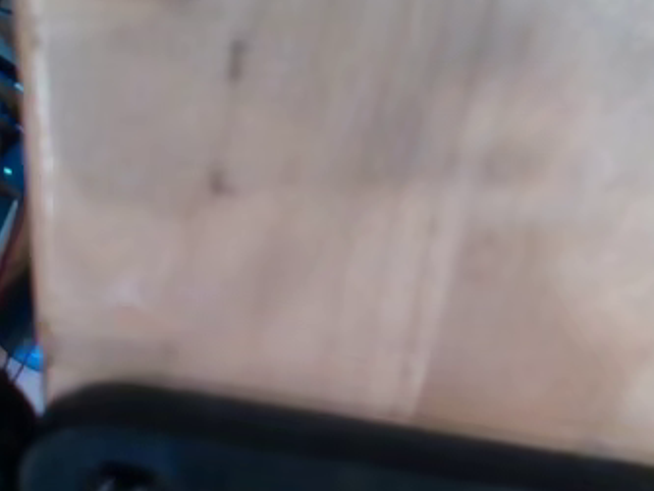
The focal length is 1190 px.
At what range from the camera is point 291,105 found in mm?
107

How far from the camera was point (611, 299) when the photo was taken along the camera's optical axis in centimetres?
11.8

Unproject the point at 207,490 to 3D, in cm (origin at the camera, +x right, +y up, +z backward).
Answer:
(-1.4, -2.8, -13.5)

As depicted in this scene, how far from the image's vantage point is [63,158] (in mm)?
113

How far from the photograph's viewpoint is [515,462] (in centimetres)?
13.2

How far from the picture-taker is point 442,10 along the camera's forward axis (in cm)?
10.0

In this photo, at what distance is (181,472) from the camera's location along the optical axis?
0.133 m

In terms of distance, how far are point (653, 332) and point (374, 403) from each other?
31 millimetres

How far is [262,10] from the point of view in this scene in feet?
0.331

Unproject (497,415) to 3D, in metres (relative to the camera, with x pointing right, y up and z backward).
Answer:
(0.019, -0.019, -0.131)

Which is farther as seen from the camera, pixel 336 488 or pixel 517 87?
pixel 336 488

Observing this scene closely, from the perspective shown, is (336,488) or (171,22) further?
(336,488)

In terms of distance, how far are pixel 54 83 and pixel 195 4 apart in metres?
0.016

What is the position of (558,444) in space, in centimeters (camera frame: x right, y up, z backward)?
(2.6, -2.2, -13.3)

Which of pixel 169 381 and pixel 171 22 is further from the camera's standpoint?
pixel 169 381

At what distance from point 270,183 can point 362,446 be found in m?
0.035

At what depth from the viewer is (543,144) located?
4.22 inches

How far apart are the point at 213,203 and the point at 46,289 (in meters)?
0.022

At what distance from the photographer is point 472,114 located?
106mm

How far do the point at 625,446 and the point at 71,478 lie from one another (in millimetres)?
62
